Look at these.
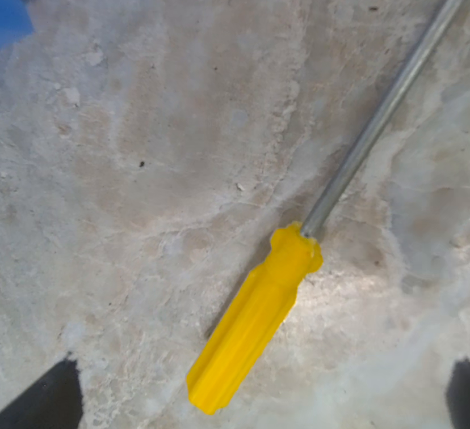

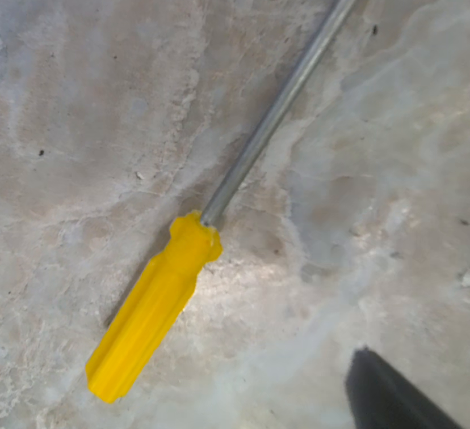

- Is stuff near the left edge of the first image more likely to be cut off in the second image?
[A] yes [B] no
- A
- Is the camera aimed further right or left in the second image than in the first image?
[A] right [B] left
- A
